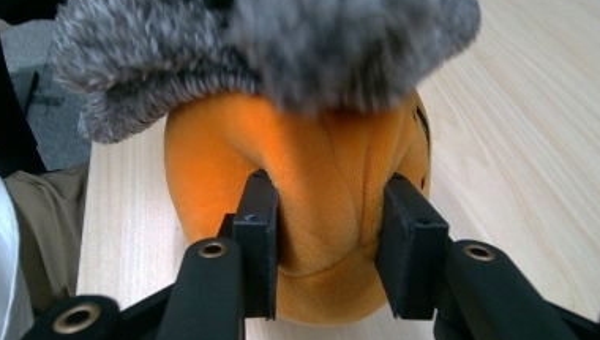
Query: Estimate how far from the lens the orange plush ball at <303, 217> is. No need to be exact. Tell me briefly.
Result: I'd estimate 0.08 metres.
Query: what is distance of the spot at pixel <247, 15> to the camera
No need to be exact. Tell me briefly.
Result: Roughly 0.07 metres.
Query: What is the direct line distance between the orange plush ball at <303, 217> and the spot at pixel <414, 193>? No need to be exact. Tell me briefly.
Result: I'd say 0.03 metres.
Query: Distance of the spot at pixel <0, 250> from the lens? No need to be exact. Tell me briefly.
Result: That's 0.25 metres.
